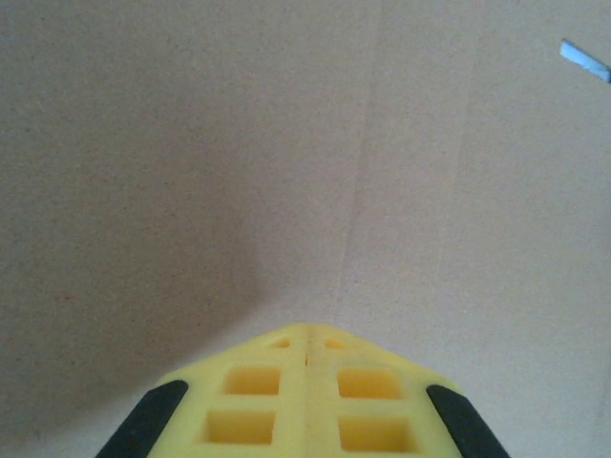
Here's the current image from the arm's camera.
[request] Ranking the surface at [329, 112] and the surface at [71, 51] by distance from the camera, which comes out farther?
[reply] surface at [329, 112]
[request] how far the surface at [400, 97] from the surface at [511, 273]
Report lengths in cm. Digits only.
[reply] 10.2
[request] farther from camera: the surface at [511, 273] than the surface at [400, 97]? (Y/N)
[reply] Y.
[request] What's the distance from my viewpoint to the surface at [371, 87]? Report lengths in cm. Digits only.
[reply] 11.6
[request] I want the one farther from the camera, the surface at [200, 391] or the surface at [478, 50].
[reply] surface at [478, 50]
